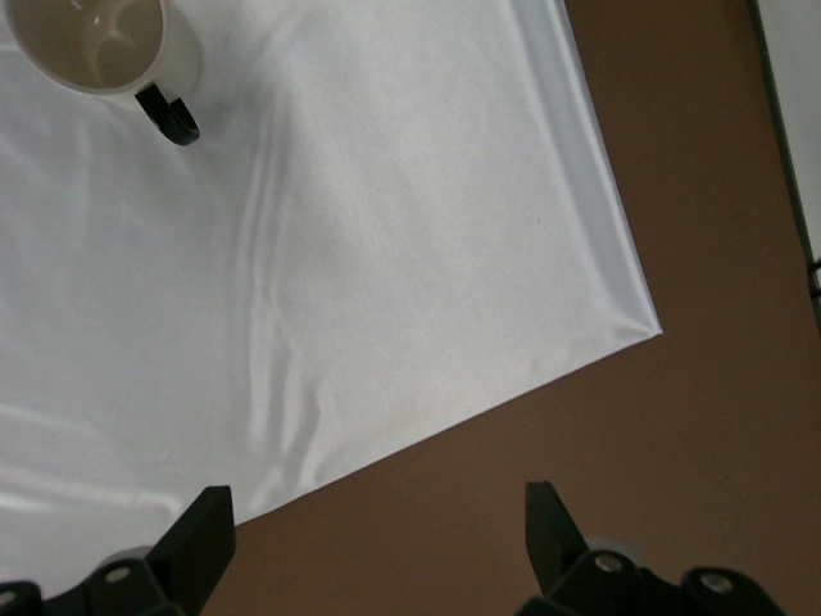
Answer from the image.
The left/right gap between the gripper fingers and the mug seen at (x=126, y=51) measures 0.21 m to the left.
